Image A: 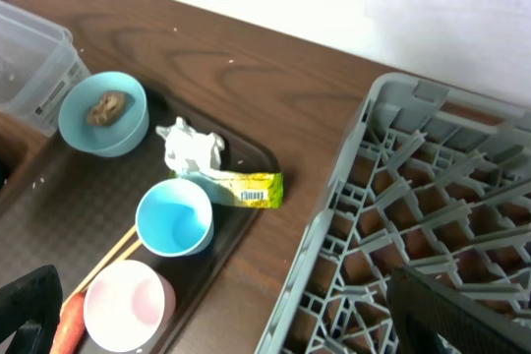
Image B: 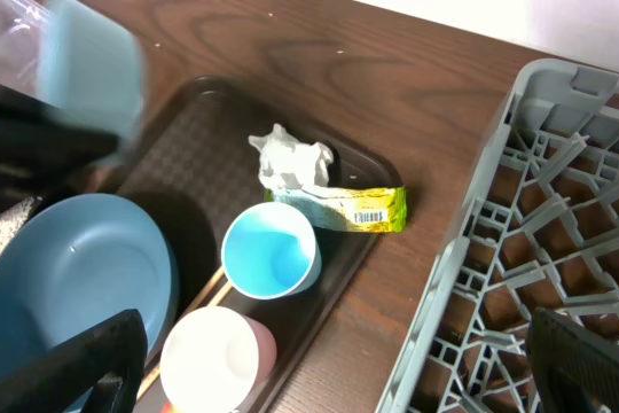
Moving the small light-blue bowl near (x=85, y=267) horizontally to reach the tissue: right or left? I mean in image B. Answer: right
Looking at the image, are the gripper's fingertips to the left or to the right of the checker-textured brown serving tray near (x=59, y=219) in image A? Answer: right
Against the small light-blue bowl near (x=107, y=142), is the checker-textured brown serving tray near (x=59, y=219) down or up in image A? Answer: down
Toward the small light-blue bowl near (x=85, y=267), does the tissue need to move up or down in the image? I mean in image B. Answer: down
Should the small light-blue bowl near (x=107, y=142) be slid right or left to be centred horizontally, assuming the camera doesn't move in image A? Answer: right
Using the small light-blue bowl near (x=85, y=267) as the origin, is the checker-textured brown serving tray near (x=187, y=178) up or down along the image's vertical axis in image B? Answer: up
